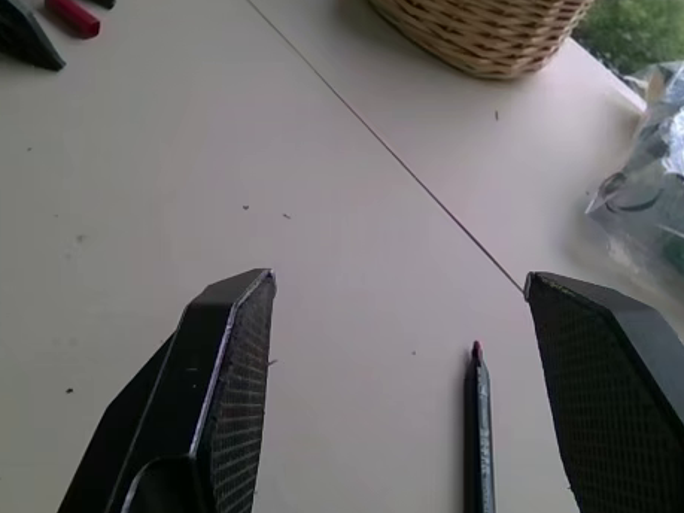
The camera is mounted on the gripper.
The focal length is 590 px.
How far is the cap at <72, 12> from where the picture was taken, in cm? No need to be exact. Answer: 33 cm, roughly.
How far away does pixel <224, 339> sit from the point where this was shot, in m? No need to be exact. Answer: About 0.07 m from the camera.
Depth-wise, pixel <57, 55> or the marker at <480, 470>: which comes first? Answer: The marker at <480, 470>, I think.
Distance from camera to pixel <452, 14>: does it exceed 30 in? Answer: No.
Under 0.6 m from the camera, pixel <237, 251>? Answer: Yes.
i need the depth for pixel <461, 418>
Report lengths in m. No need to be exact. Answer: Pixel <461, 418> sits about 0.28 m away.
